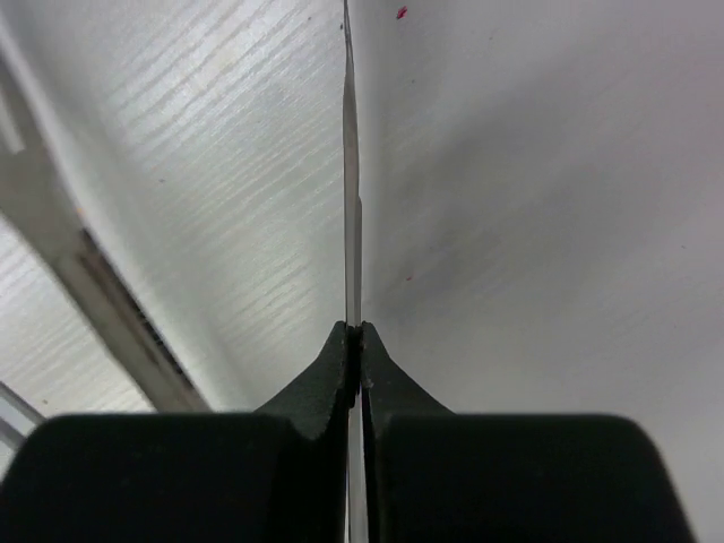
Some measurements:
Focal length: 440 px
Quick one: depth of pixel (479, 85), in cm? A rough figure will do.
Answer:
That's 13 cm.
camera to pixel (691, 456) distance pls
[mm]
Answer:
It's about 177 mm away.
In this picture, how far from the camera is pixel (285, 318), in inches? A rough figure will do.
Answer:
It's 6 in away.
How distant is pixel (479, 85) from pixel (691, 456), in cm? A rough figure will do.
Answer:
Around 17 cm, point to point.
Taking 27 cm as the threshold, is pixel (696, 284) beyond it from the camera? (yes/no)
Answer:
no
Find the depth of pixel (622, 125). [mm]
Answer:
Looks like 132 mm.
